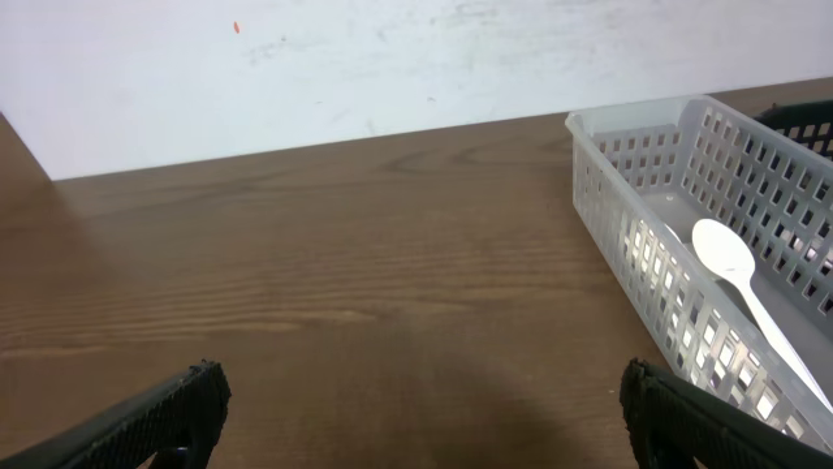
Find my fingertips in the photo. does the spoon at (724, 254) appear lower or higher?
higher
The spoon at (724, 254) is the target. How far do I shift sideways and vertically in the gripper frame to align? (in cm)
23.0 right, then 8.0 down
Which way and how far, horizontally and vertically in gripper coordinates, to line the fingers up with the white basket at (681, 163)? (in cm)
24.3 right, then 3.9 down
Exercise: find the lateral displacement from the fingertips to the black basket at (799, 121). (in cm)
30.8 right
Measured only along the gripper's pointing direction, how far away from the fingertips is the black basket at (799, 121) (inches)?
10.8
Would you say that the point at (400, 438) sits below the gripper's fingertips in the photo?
yes
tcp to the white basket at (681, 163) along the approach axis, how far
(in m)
0.310
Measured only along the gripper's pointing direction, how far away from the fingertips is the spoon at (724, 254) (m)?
0.208
